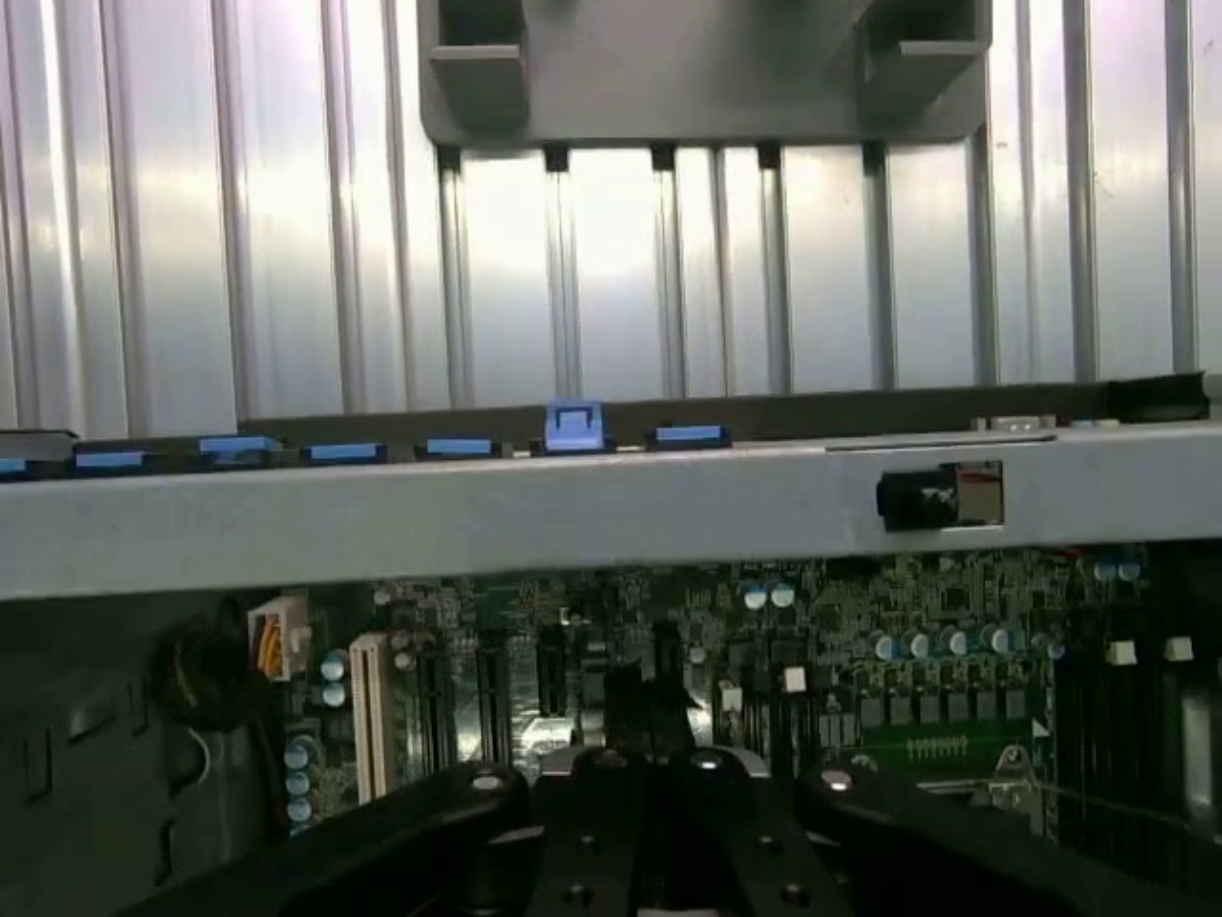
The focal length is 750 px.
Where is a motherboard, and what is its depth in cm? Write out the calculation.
Position in the image: (905, 663)
Edges: (282, 710), (1060, 655)
Size in the image = √((1060 - 282)² + (710 - 655)²) = 780 px
Real size ≈ 27.2 cm
Depth = focal length · real size / size in the image = 750 · 27.2 / 780 = 26.2 cm
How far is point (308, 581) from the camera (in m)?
0.111
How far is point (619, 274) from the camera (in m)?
0.281
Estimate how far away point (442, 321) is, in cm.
27.8
